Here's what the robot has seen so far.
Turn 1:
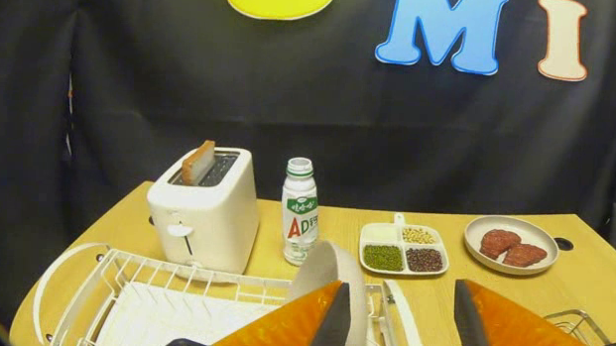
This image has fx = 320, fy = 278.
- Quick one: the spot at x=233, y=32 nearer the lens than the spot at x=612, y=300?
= No.
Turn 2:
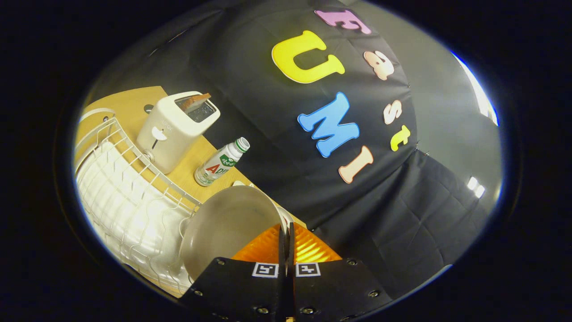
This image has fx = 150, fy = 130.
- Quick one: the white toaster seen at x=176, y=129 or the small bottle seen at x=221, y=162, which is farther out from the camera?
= small bottle
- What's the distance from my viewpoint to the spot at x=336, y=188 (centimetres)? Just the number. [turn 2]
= 97.0
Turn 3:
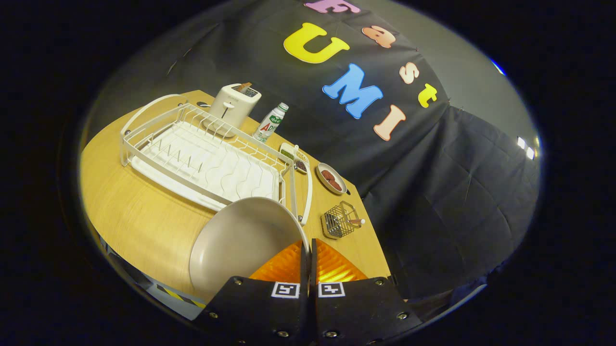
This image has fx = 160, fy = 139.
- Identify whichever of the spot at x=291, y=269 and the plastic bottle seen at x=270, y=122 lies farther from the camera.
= plastic bottle seen at x=270, y=122
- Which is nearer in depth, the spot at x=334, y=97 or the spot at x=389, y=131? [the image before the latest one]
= spot at x=334, y=97
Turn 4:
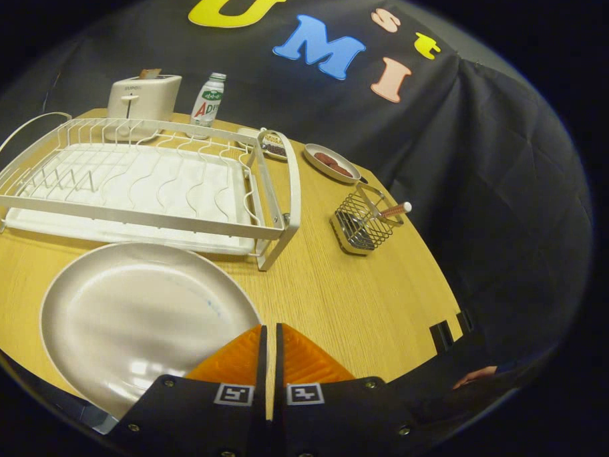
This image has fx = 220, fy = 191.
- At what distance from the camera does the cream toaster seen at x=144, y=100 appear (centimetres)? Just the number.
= 24.1
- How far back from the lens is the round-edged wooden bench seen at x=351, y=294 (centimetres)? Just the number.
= 30.4
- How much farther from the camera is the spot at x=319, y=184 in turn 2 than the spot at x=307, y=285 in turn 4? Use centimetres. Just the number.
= 64.7
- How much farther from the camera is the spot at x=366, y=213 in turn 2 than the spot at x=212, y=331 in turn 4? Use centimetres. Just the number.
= 77.6
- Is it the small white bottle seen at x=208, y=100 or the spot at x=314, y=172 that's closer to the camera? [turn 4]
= small white bottle seen at x=208, y=100
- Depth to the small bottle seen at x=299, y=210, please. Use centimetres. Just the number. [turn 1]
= 46.1
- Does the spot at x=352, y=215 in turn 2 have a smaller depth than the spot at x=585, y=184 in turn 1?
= No.
